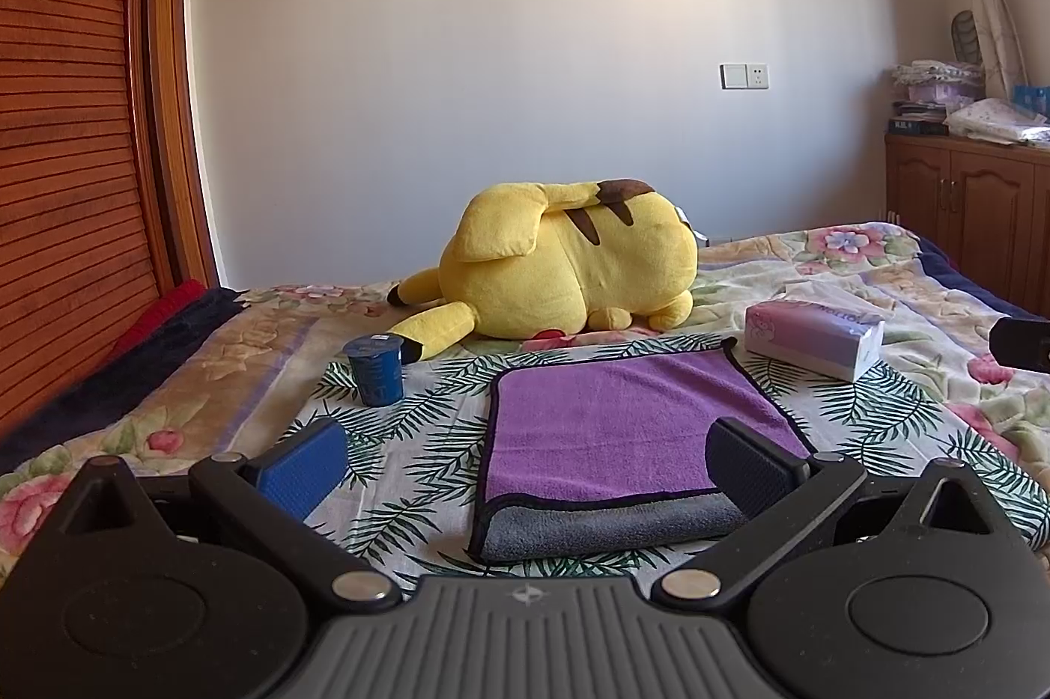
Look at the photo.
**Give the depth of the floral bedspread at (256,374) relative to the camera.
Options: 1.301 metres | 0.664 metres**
0.664 metres

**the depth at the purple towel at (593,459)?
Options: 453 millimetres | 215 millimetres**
453 millimetres

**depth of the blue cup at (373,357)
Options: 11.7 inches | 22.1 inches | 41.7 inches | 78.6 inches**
22.1 inches

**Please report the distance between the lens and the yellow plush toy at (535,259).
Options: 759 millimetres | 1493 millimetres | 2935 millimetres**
759 millimetres

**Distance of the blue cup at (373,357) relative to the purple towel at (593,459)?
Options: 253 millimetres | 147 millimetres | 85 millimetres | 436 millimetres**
253 millimetres

